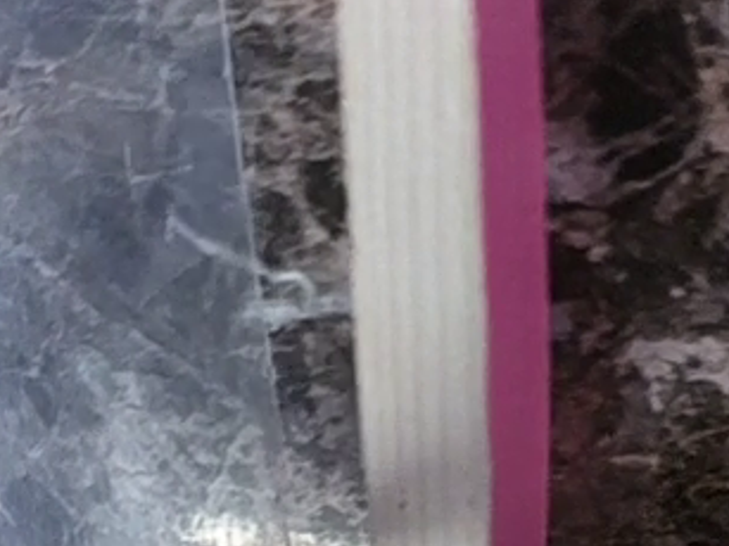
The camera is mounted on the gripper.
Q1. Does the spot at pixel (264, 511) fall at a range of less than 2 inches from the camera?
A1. No.

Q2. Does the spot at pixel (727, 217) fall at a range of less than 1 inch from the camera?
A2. No.

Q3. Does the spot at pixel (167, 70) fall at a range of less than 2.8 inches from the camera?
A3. No.

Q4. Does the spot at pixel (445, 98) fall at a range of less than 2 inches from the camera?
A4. No.

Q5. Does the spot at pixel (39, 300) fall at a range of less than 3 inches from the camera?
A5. No.

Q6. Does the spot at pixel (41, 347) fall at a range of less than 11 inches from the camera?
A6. Yes.

